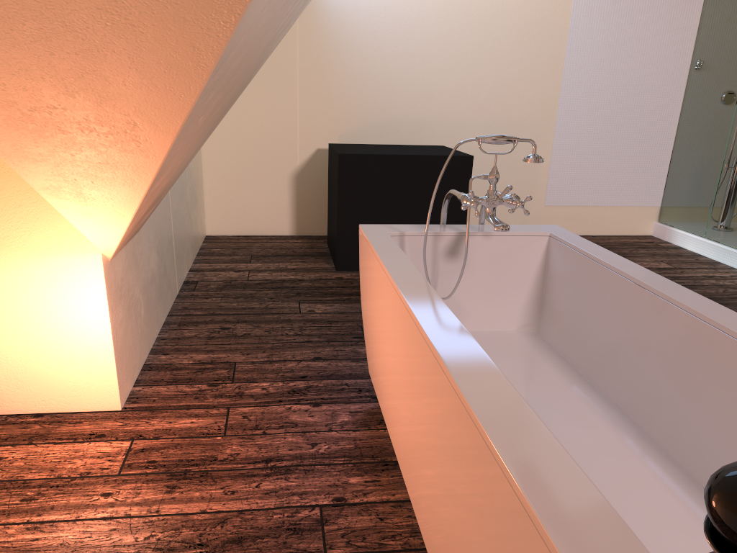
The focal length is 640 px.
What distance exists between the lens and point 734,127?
185 inches

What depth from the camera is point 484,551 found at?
101cm

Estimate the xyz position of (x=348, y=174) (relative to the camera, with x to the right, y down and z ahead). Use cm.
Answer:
(-12, -80, 403)

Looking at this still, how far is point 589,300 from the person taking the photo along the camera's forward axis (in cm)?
210

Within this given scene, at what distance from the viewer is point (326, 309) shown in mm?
3502

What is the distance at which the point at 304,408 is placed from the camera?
2.41 meters

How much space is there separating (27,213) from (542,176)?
167 inches

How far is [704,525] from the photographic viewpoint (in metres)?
0.54

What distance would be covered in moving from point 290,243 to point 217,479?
3160 mm

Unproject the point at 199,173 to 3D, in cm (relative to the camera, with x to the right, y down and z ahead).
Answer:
(-127, -97, 478)

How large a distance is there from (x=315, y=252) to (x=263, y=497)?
298 cm

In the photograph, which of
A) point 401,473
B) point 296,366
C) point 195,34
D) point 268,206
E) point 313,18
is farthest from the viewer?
point 268,206

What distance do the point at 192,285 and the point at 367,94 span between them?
7.05 ft

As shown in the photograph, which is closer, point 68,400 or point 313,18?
point 68,400

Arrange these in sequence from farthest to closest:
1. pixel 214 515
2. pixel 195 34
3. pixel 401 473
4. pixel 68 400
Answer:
pixel 68 400, pixel 401 473, pixel 214 515, pixel 195 34

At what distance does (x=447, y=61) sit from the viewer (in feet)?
16.3

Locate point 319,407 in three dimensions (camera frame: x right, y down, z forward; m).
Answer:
(-0.18, 0.40, 2.42)

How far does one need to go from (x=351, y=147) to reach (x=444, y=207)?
2.14 metres

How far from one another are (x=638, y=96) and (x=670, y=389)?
4.30 m

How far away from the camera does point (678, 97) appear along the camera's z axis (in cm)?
528

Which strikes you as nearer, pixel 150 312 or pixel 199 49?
pixel 199 49

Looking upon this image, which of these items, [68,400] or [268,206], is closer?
[68,400]

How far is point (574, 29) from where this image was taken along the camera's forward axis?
500 cm
